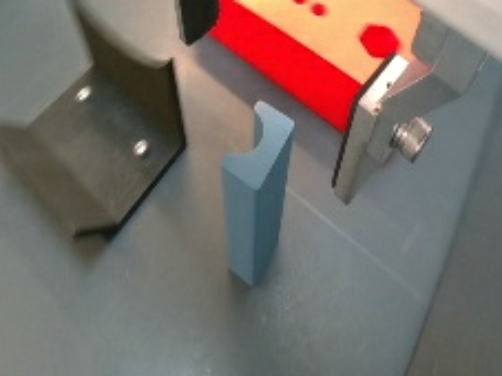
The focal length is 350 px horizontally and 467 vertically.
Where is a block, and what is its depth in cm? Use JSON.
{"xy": [255, 182], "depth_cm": 16.6}
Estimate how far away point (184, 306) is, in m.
0.239
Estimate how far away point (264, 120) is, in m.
0.183
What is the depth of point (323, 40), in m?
0.286
